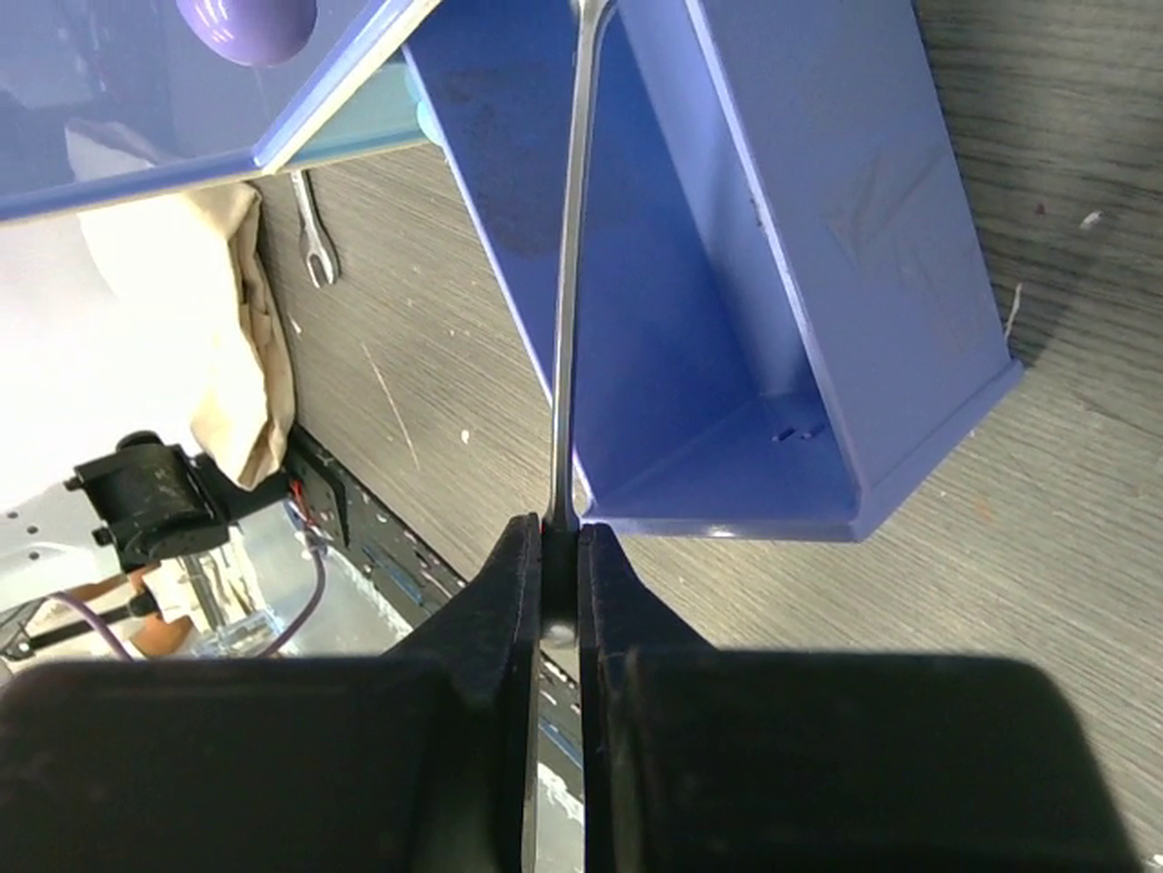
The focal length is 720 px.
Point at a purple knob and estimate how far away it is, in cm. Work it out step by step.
Location: (248, 31)
Edge pixels: (195, 33), (311, 33)
Span in pixels = 311 − 195 = 116 px
Actual span ≈ 1.6 cm
Distance from the camera = focal length × actual span ÷ span in pixels = 720 × 1.6 ÷ 116 = 9.9 cm
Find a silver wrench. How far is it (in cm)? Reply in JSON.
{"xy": [317, 246], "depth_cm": 38.7}
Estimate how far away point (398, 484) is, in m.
0.46
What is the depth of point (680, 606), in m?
0.29
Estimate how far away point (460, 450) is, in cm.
37.3
